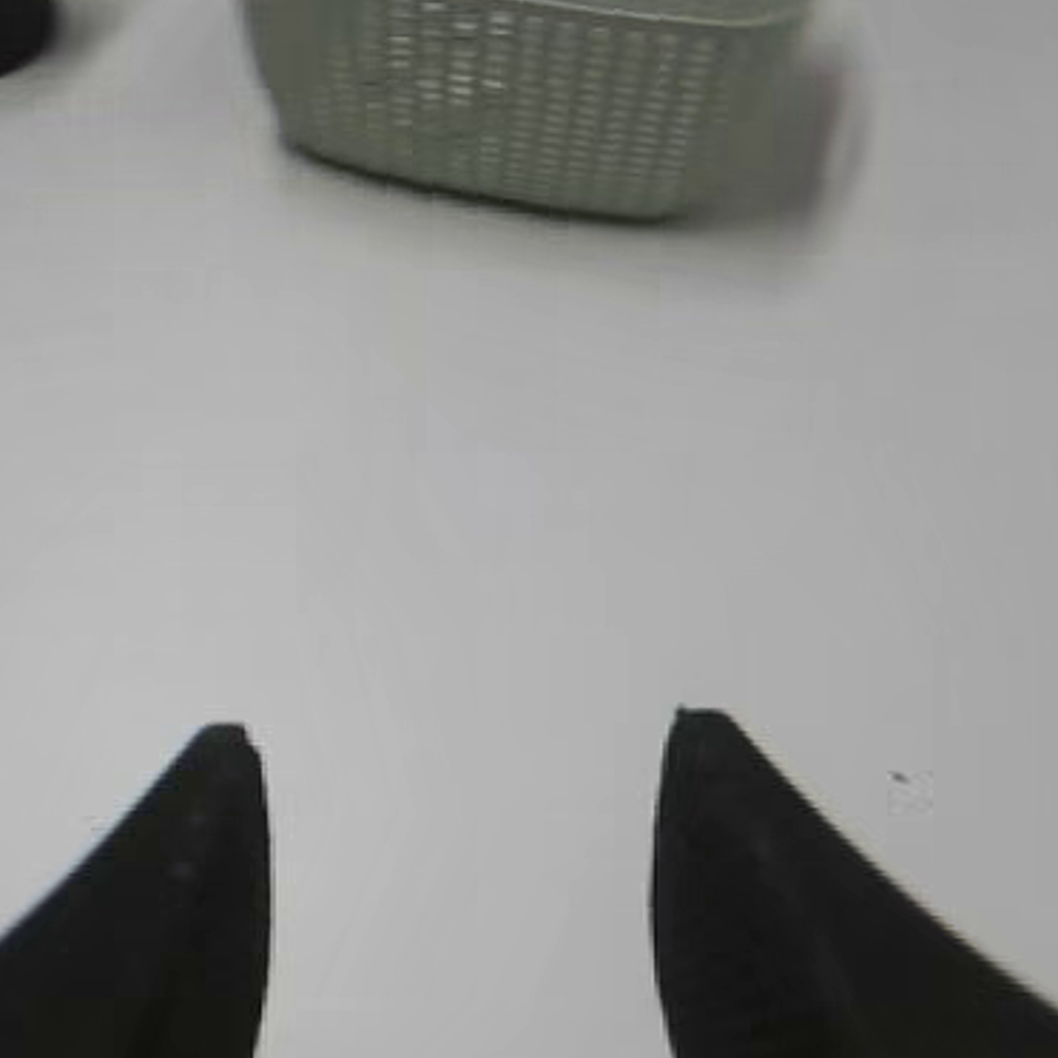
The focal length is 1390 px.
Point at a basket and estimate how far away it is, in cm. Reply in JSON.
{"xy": [521, 32], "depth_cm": 42.6}
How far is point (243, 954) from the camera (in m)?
0.107
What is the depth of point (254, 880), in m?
0.110
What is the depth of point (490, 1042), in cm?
32.4
